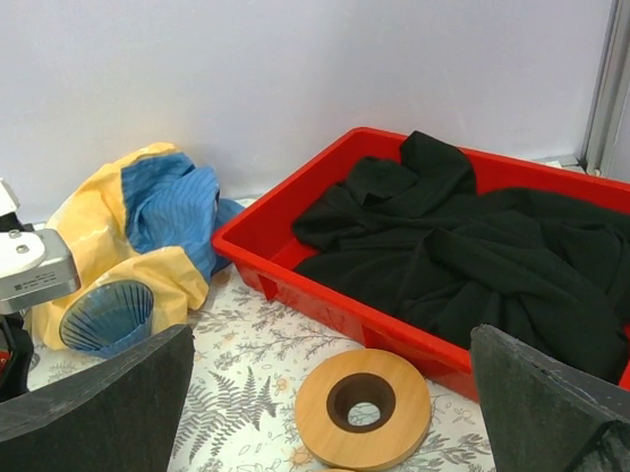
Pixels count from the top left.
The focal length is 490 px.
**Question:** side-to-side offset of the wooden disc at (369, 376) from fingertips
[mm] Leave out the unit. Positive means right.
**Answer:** +34

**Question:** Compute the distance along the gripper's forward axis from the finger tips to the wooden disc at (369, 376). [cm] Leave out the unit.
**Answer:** 13.7

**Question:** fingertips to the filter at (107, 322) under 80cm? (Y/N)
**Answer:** Y

